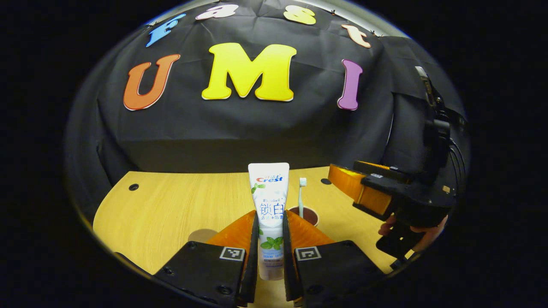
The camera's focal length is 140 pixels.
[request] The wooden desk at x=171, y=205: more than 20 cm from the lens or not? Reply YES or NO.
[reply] YES
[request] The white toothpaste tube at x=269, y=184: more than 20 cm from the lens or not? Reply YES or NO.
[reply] NO
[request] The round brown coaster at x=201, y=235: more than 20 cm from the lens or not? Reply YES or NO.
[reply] YES
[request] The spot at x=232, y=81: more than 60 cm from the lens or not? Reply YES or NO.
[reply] NO
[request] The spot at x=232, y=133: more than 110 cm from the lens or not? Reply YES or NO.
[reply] NO
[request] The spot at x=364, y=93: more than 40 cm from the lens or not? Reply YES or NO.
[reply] YES
